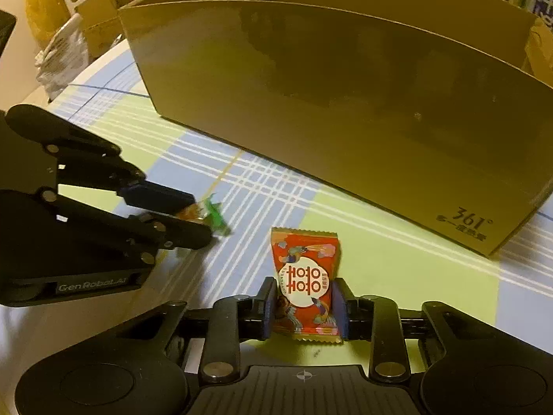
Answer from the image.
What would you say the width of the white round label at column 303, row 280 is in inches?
0.9 inches
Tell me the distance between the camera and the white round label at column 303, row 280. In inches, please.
5.6 inches
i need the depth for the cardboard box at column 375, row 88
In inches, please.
5.2 inches
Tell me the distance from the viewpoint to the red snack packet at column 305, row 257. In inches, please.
5.9 inches
